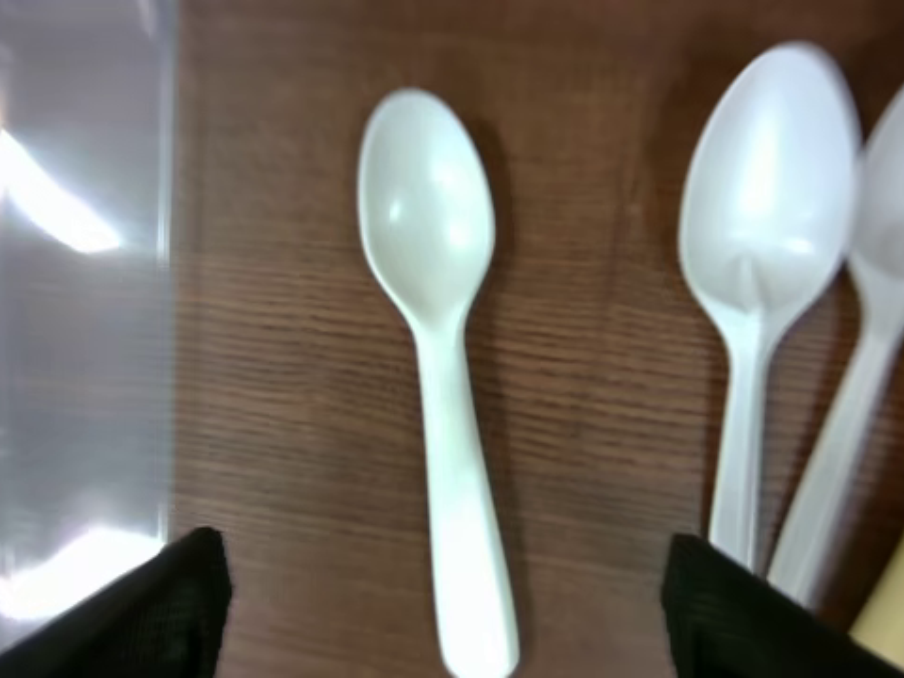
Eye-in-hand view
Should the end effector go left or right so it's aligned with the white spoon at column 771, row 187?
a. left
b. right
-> b
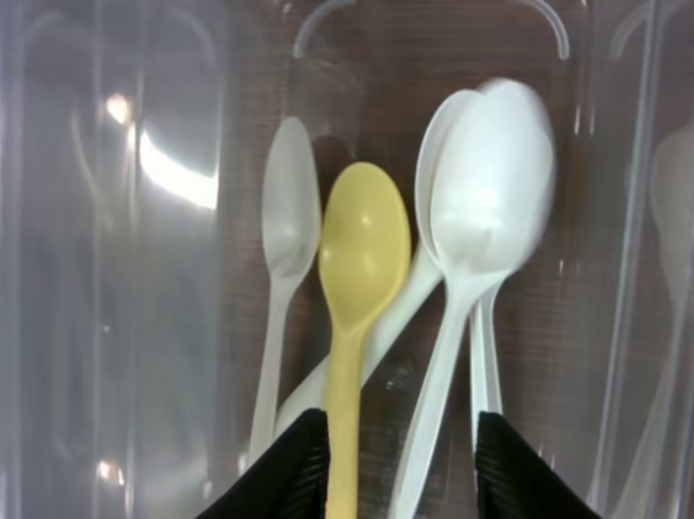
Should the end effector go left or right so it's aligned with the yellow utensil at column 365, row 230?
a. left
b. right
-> a
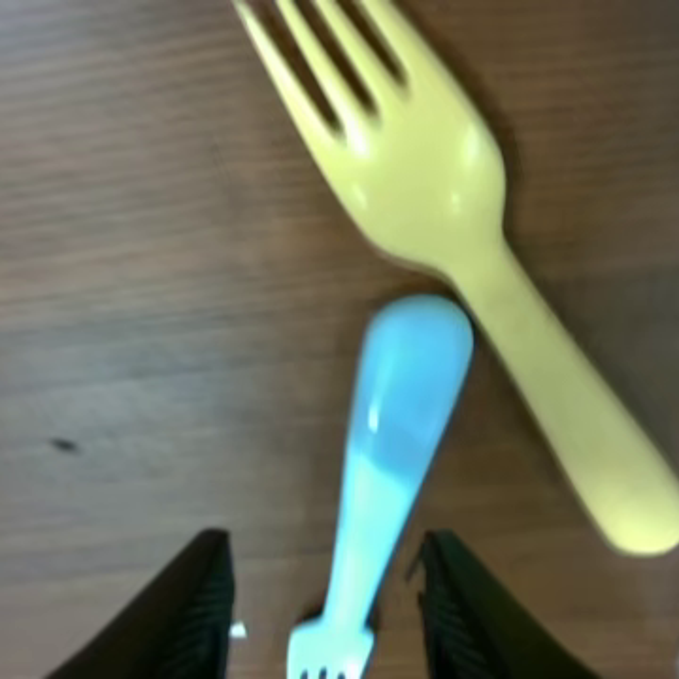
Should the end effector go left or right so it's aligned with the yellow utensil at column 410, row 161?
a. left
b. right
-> b
